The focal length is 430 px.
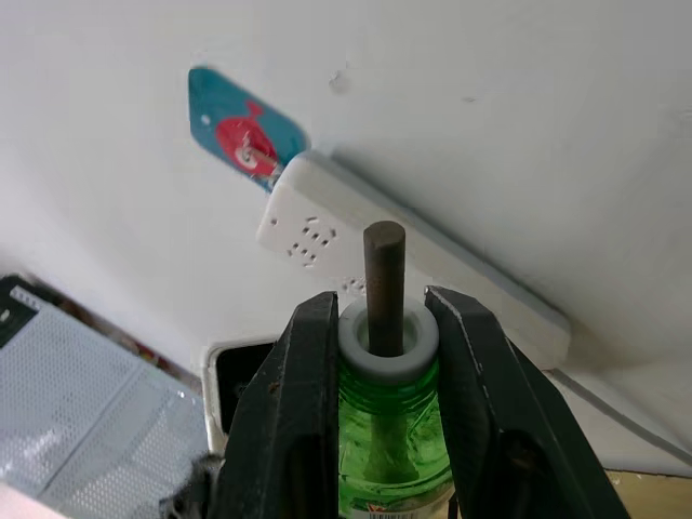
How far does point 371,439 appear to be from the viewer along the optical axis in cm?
8.8

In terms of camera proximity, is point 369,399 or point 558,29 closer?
point 369,399

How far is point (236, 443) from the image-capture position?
0.060 meters

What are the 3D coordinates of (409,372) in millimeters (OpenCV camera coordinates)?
(12, 21, 78)

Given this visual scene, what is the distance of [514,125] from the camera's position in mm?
156

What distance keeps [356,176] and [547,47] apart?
0.116 metres

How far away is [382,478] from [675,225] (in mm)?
145

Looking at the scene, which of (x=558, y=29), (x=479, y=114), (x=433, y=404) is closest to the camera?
(x=433, y=404)

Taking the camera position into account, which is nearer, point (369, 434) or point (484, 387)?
point (484, 387)

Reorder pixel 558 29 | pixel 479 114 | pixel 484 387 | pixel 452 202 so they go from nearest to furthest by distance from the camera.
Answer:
1. pixel 484 387
2. pixel 558 29
3. pixel 479 114
4. pixel 452 202

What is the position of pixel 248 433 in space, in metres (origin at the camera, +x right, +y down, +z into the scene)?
(-0.014, 0.025, 0.061)

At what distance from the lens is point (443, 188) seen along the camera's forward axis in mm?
203

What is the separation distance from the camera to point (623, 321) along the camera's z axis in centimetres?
21.3

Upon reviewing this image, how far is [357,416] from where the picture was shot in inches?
3.37

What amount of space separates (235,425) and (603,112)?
0.474 ft

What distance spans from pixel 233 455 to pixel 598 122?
148mm

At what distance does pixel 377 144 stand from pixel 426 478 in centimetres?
15.0

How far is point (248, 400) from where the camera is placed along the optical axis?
0.218 ft

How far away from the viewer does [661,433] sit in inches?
10.75

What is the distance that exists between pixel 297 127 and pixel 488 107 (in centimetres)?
10.0

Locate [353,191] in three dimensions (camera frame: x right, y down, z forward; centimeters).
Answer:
(0.3, -3.4, 21.5)

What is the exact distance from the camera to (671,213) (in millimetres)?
153

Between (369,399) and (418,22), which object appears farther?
(418,22)
